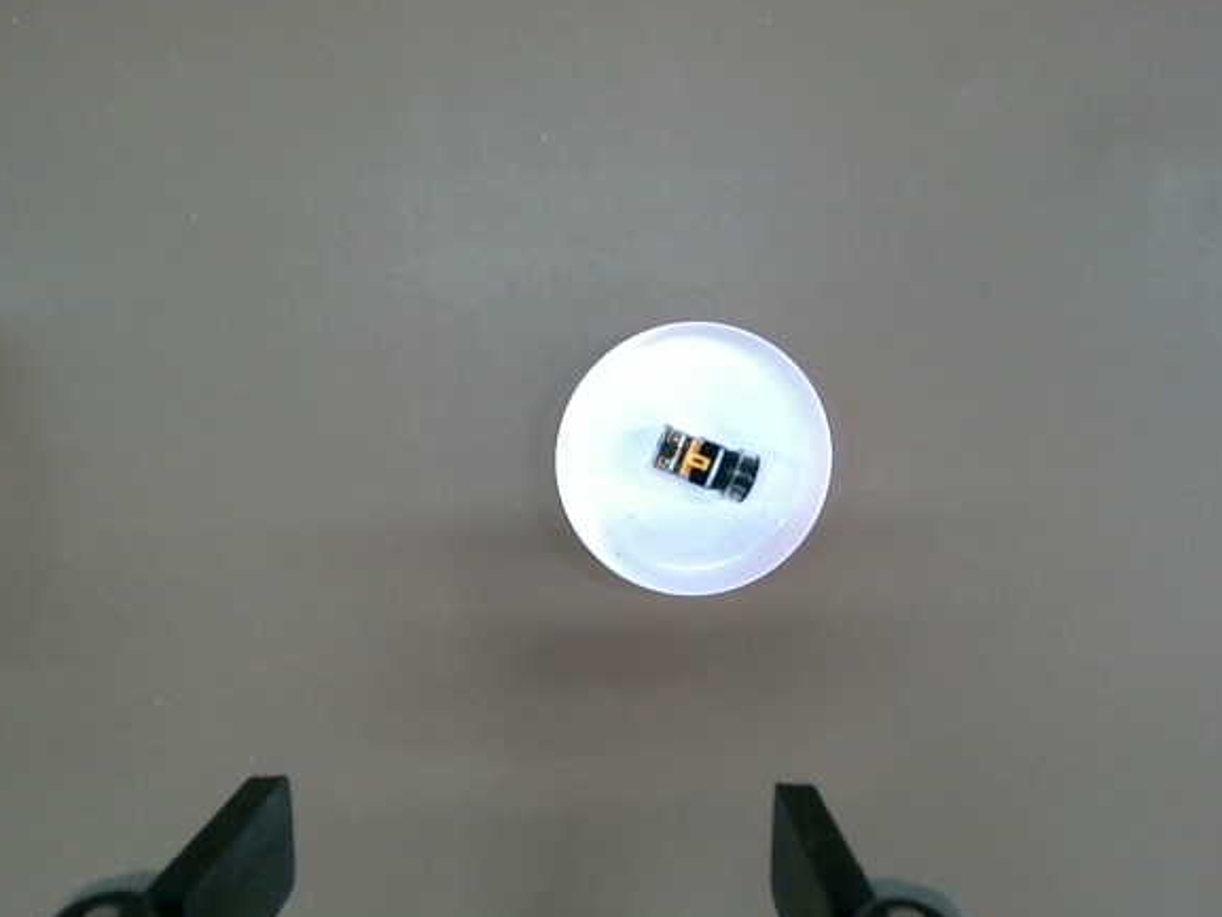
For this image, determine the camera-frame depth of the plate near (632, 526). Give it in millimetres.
The plate near (632, 526) sits about 571 millimetres away.

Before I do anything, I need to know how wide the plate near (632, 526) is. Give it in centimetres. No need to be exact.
I'd put it at 19 centimetres.

